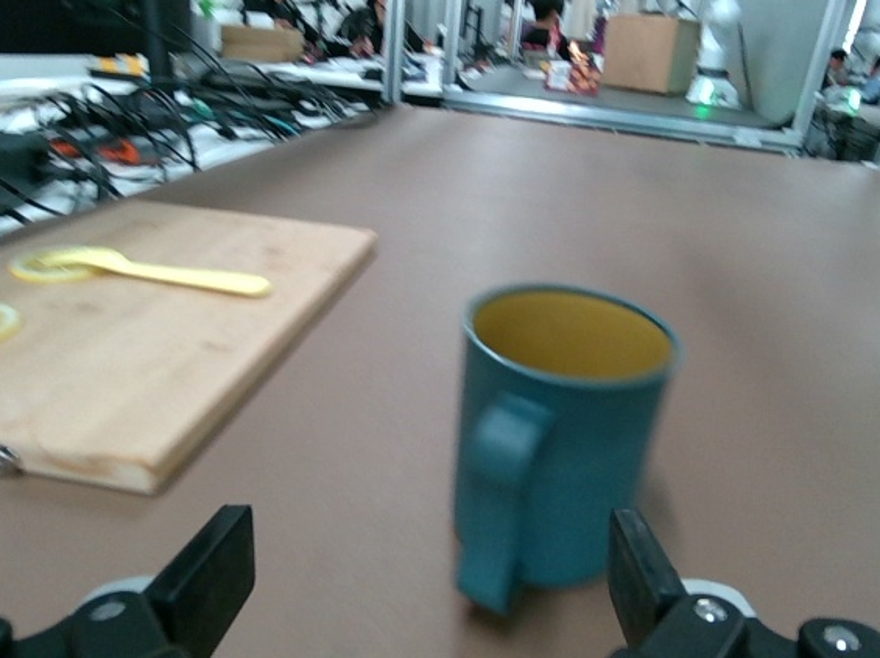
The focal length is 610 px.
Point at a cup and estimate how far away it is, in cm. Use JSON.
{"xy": [577, 455], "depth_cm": 19.2}
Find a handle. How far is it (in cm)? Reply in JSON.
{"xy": [510, 431], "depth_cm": 18.1}
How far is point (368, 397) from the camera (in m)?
0.34
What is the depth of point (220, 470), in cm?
27.0
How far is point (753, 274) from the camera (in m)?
0.59
